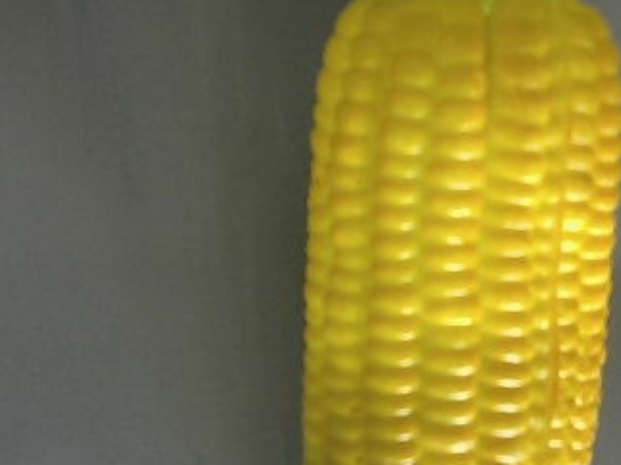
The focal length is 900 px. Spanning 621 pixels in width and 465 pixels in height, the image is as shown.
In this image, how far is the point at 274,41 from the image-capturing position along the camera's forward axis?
16.8 centimetres

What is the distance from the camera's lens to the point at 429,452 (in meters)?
0.133

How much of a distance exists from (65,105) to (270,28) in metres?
0.040

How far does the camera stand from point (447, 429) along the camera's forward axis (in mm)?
132

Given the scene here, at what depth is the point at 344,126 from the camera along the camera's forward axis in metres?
0.134

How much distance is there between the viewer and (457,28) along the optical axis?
0.127 metres

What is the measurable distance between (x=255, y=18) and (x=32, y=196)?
0.052 metres

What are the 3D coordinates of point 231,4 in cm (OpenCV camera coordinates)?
(-1.4, -4.2, 16.7)

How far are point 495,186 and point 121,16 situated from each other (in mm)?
80

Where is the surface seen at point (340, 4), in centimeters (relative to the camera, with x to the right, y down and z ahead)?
(0.6, -4.3, 16.7)

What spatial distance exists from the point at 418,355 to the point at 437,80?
40 millimetres

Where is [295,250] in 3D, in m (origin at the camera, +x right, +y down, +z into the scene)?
(-0.003, 0.003, 0.174)

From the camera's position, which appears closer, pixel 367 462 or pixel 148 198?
pixel 367 462

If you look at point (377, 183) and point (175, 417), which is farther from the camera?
point (175, 417)

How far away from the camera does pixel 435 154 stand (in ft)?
0.413

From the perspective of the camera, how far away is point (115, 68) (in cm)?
16.9

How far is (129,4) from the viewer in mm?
167

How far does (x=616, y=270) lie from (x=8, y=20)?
0.123 m

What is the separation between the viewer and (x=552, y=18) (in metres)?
0.127

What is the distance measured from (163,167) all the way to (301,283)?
34 mm

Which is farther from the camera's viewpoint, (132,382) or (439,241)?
(132,382)
